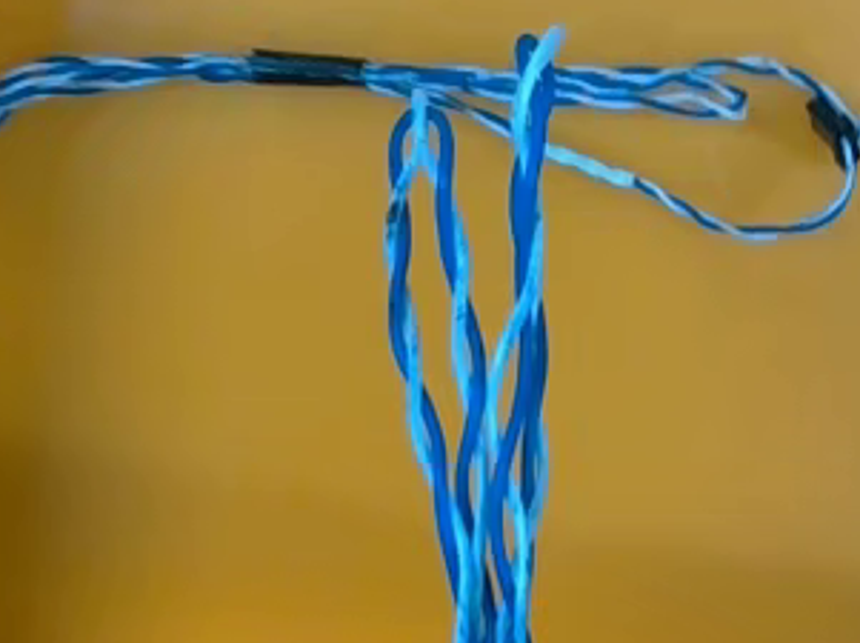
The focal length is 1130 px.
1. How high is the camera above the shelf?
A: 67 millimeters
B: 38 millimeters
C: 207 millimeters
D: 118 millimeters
C: 207 millimeters
